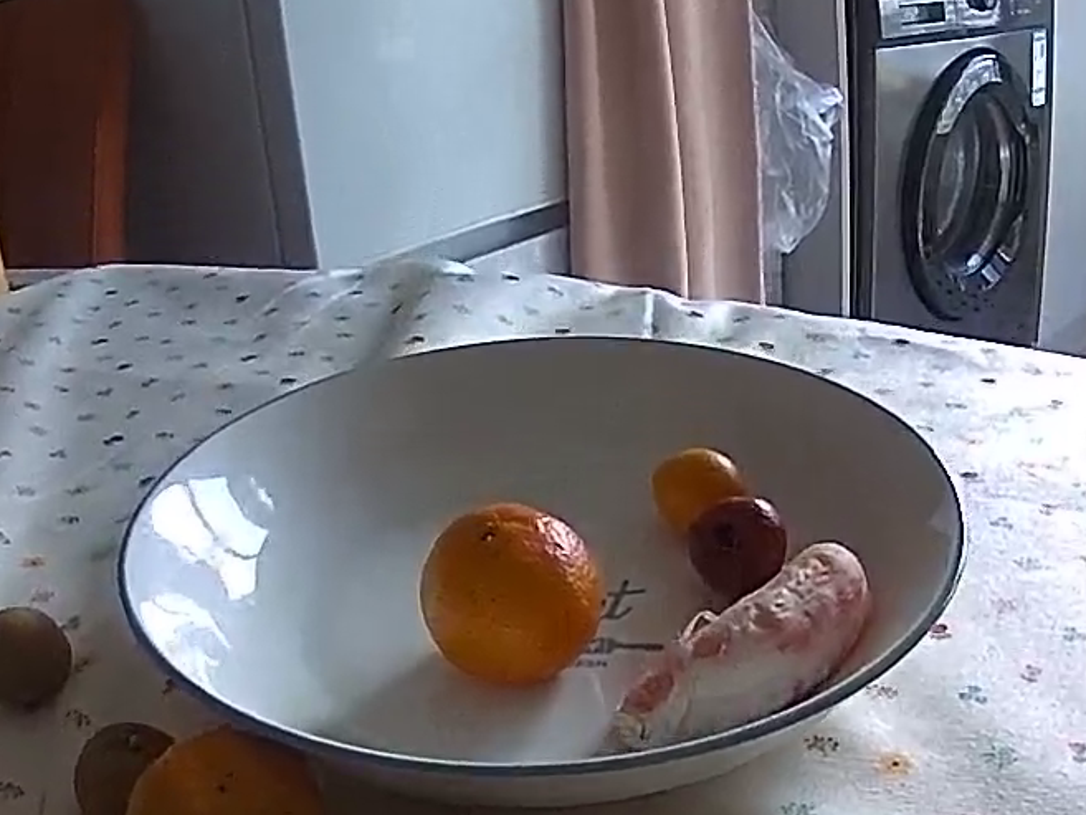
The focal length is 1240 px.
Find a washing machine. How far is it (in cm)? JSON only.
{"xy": [946, 27], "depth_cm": 155.6}
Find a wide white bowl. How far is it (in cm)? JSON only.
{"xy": [275, 557], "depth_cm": 33.1}
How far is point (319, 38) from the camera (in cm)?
101.7
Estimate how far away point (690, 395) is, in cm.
36.3
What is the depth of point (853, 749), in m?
0.264
